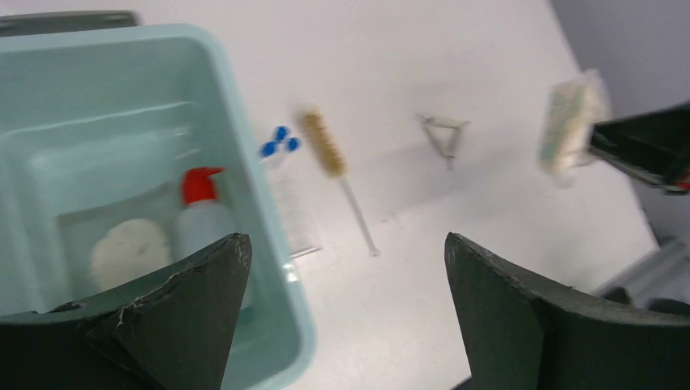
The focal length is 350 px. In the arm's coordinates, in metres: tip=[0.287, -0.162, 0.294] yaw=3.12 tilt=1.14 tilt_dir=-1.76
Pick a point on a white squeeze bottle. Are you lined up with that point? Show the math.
White squeeze bottle: pixel (204, 223)
Where the gripper would land if lowered vertically: (291, 259)
Gap right in the picture ~ -0.069 m
Gap up in the picture ~ 0.040 m
Picture right, in the arm's axes = (cos(yaw), sin(yaw)) = (cos(3.12), sin(3.12)) = (-1.000, 0.022)
Picture up, in the arm's axes = (-sin(yaw), cos(yaw)) = (-0.022, -1.000)
Move = gap right * picture right + gap up * picture up = -0.069 * (-1.000, 0.022) + 0.040 * (-0.022, -1.000) = (0.068, -0.042) m
Target = tip + move = (0.287, -0.162) + (0.068, -0.042) = (0.355, -0.204) m
Distance to move = sqrt(0.068**2 + (-0.042)**2) = 0.080 m
Lined up (within 0.02 m)? 0.080 >= 0.02, so no
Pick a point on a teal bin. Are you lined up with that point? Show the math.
Teal bin: pixel (123, 113)
Where the gripper would land if lowered vertically: (291, 259)
Gap right in the picture ~ -0.155 m
Gap up in the picture ~ 0.146 m
Picture right, in the arm's axes = (cos(yaw), sin(yaw)) = (cos(3.12), sin(3.12)) = (-1.000, 0.022)
Picture up, in the arm's axes = (-sin(yaw), cos(yaw)) = (-0.022, -1.000)
Move = gap right * picture right + gap up * picture up = -0.155 * (-1.000, 0.022) + 0.146 * (-0.022, -1.000) = (0.152, -0.149) m
Target = tip + move = (0.287, -0.162) + (0.152, -0.149) = (0.439, -0.311) m
Distance to move = sqrt(0.152**2 + (-0.149)**2) = 0.213 m
Lined up (within 0.02 m)? 0.213 >= 0.02, so no
